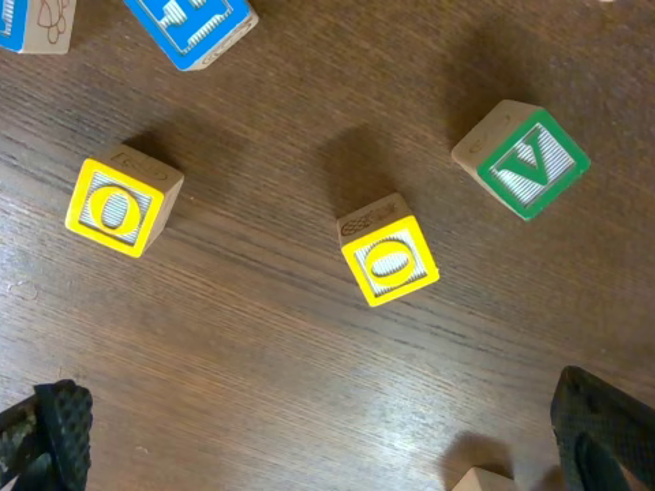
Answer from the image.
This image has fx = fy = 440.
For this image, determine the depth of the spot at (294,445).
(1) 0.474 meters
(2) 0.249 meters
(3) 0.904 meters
(2)
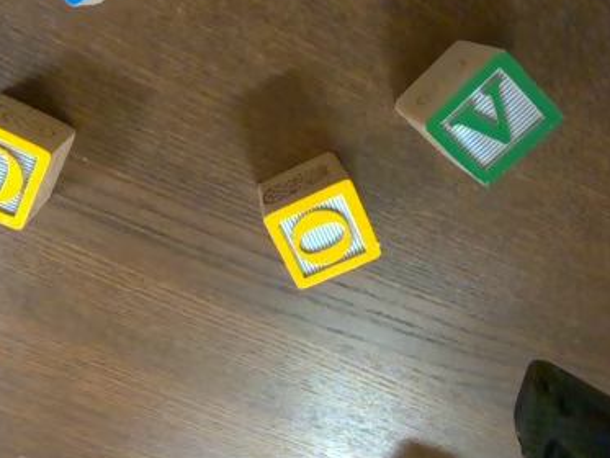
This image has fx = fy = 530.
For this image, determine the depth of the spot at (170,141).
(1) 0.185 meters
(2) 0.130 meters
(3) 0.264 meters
(1)
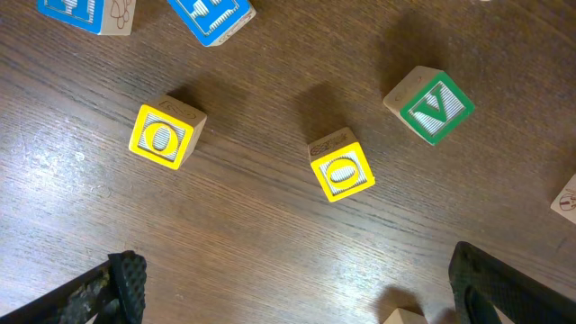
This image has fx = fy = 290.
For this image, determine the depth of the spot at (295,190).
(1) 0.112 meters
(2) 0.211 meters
(2)
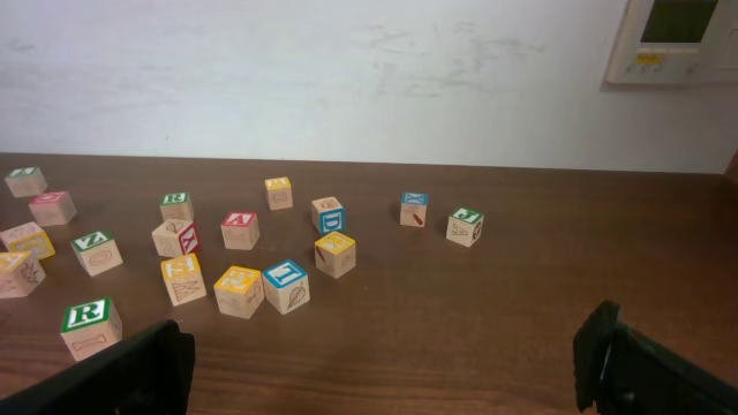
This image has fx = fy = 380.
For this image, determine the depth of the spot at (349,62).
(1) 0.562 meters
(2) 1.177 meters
(1)
